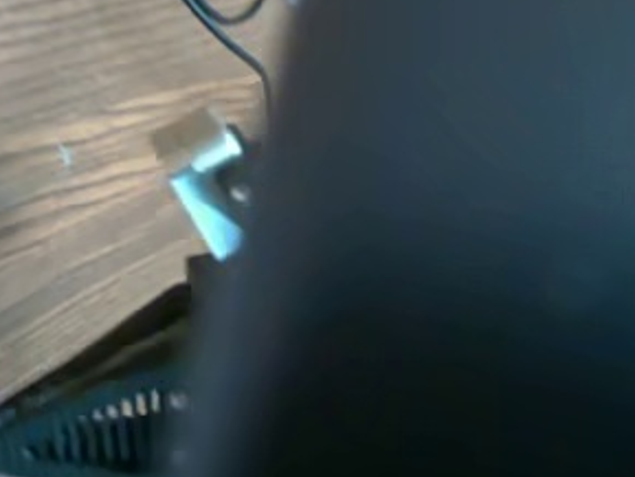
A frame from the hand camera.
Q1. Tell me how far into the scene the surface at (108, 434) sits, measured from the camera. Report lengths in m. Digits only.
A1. 0.252

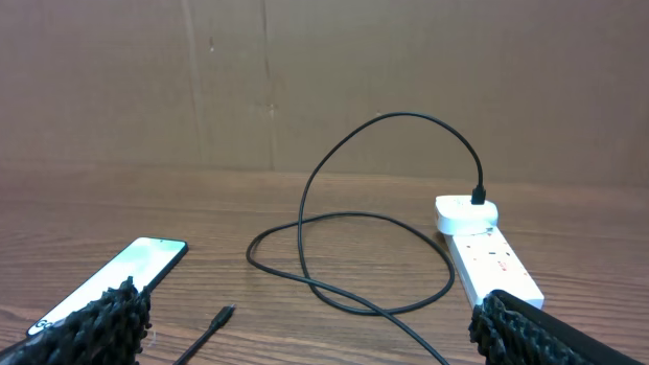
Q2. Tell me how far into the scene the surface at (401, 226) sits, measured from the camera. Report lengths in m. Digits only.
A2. 0.465

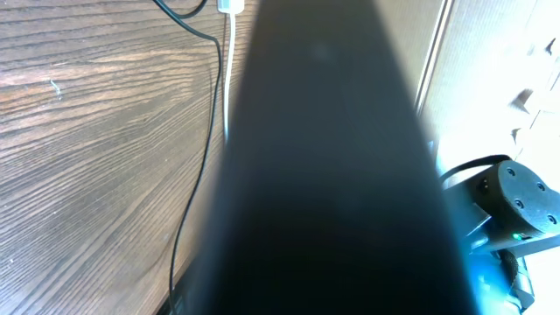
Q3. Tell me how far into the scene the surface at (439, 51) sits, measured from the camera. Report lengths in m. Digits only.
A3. 0.794

